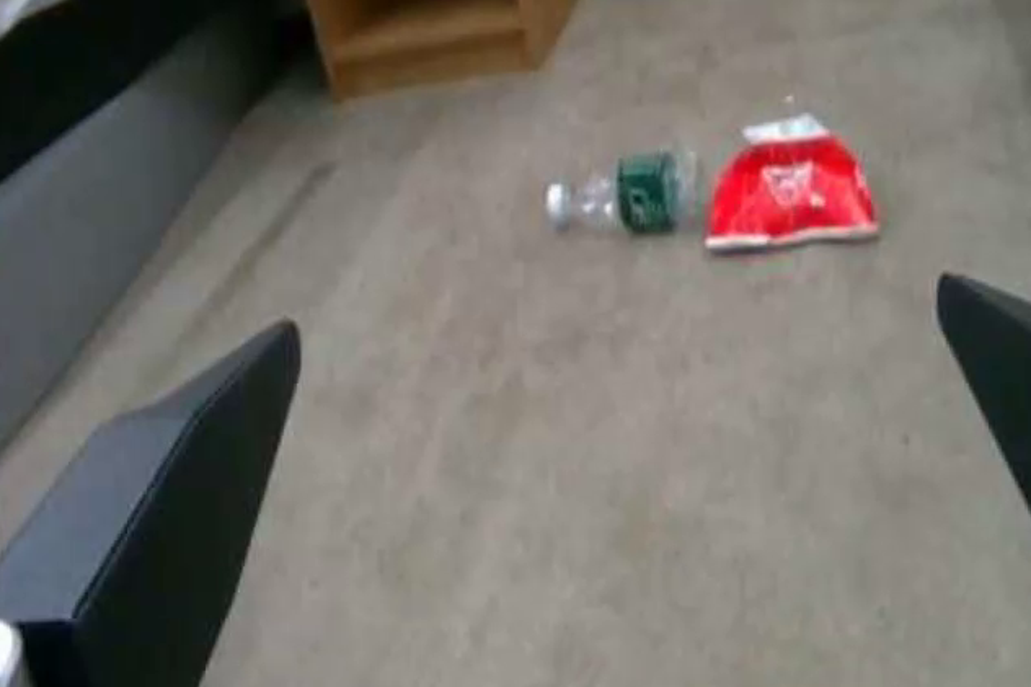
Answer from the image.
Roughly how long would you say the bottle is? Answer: My estimate is 17.6 centimeters.
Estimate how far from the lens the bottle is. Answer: Estimated at 86.1 centimeters.
